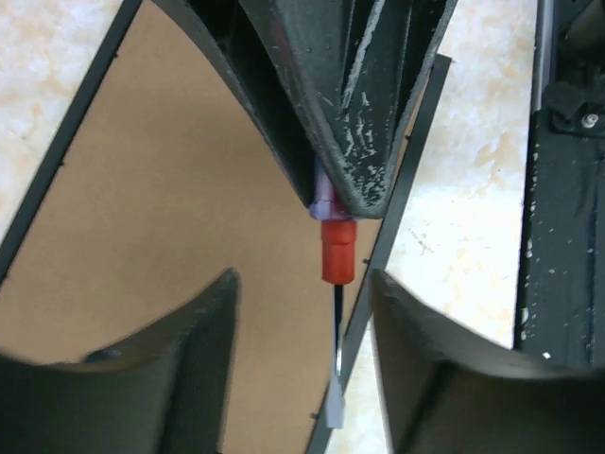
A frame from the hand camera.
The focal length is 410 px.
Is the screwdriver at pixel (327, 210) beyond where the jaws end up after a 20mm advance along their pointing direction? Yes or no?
no
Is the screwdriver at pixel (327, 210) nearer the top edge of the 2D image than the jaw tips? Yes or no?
Yes.
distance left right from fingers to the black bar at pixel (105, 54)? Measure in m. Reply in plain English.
With respect to the gripper tips, the lateral displacement of the black bar at pixel (105, 54) is 0.207m left.
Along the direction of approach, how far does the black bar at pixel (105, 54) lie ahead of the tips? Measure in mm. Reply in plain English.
Along the gripper's pointing direction, the black bar at pixel (105, 54) lies ahead of the fingertips by 322mm.
